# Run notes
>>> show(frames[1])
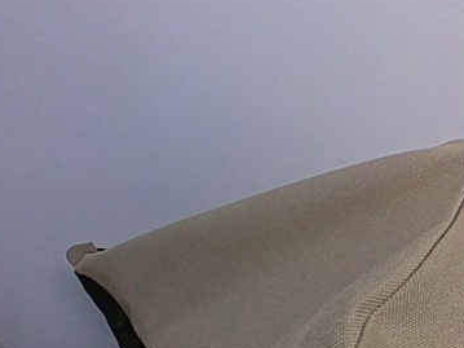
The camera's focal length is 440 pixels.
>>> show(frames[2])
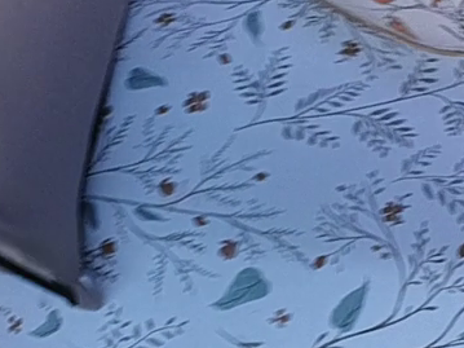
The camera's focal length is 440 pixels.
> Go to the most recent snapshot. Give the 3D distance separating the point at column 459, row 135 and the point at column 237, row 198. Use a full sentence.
The actual distance between the point at column 459, row 135 and the point at column 237, row 198 is close to 14.3 centimeters.
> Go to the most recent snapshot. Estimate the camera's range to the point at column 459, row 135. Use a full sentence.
The range from the camera to the point at column 459, row 135 is 24.6 centimeters.
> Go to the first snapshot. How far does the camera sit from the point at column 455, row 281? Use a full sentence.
The depth of the point at column 455, row 281 is 11.0 centimeters.
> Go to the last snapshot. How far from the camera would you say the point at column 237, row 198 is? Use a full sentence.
From the lens, the point at column 237, row 198 is about 26.0 centimeters away.
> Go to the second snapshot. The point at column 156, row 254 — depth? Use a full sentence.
In camera coordinates, the point at column 156, row 254 has a depth of 25.8 centimeters.
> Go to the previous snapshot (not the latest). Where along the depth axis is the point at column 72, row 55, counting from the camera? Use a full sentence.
The point at column 72, row 55 has a depth from the camera of 52.0 centimeters.
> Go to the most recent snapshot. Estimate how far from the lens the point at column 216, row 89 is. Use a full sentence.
Relative to the camera, the point at column 216, row 89 sits at a depth of 28.8 centimeters.
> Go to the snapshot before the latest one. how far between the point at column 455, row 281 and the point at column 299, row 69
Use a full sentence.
The real-world distance between the point at column 455, row 281 and the point at column 299, row 69 is approximately 42.5 centimeters.
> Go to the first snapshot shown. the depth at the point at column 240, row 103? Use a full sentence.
The distance between the lens and the point at column 240, row 103 is 50.8 centimeters.
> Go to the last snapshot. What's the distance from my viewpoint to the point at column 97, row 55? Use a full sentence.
The camera is separated from the point at column 97, row 55 by 28.7 centimeters.
